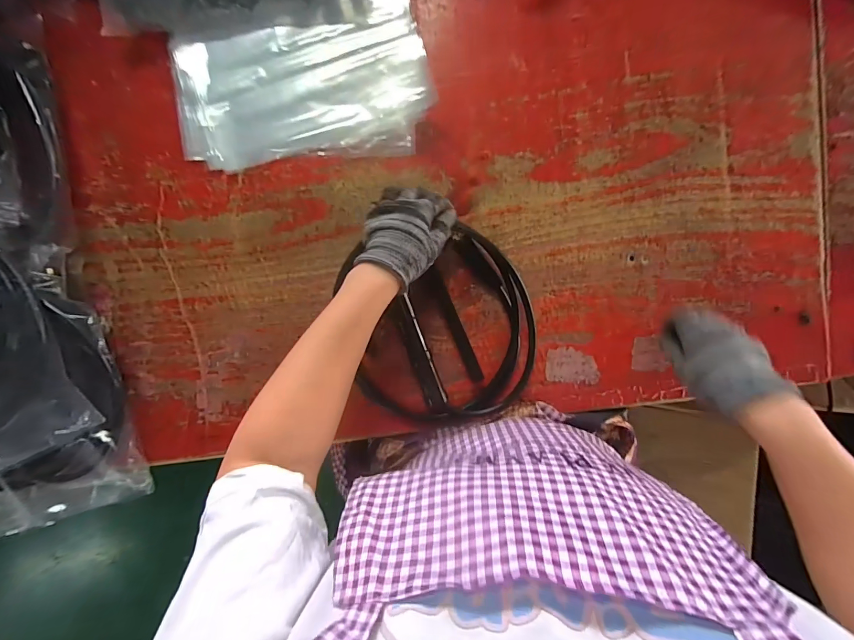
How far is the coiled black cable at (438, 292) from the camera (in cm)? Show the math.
Opposite edges: (500, 249), (375, 403)
Actual span ~ 23.2 cm
Span in the image = sqrt((500 - 375)**2 + (403 - 249)**2) = 198 px
Focal length ~ 370 px
Depth = focal length * actual span / span in the image = 370 * 23.2 / 198 = 43.4 cm
